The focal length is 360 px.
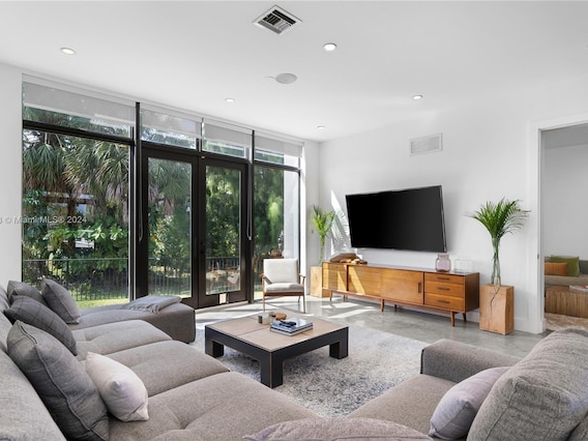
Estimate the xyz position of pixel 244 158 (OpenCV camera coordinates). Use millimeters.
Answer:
(-804, -1001, 5878)

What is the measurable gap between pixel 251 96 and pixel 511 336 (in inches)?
165

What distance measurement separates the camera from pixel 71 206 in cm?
411

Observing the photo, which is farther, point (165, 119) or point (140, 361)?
point (165, 119)

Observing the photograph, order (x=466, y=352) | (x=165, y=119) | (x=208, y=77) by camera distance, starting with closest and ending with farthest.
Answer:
(x=466, y=352) → (x=208, y=77) → (x=165, y=119)

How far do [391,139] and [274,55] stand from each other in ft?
9.75

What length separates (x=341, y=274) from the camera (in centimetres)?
595

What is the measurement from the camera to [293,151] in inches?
262

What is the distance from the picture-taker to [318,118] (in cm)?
544

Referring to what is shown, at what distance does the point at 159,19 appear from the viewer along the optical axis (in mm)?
2807

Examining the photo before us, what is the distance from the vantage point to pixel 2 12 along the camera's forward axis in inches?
107

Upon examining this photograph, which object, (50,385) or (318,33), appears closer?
(50,385)

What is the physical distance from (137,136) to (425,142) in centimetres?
404

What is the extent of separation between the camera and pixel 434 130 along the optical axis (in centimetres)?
533

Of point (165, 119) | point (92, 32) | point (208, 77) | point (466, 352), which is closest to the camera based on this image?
point (466, 352)

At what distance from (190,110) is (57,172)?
1860 mm

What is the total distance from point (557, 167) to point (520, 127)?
10.3 feet

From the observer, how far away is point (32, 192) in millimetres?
3859

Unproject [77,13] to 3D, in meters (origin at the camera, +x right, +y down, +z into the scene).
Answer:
(-1.65, -1.57, 2.72)

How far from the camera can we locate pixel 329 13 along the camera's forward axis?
9.09 ft

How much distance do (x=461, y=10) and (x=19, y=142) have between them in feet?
14.0

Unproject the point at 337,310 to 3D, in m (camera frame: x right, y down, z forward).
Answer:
(0.66, 1.35, 5.47)

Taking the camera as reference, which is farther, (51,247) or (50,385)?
(51,247)
